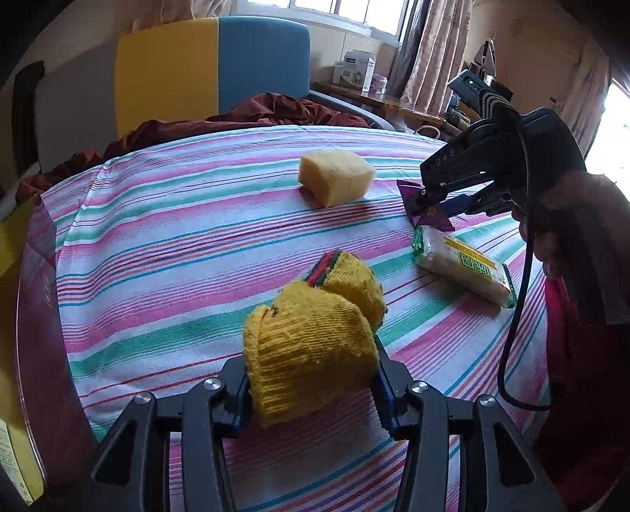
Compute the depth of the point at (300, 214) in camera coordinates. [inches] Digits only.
8.1
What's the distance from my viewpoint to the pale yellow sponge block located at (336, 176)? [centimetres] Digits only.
20.5
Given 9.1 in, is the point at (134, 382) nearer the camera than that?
Yes
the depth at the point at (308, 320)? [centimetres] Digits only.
8.2
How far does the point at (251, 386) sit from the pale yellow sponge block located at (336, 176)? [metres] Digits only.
0.187
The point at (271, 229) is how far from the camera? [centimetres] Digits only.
18.6
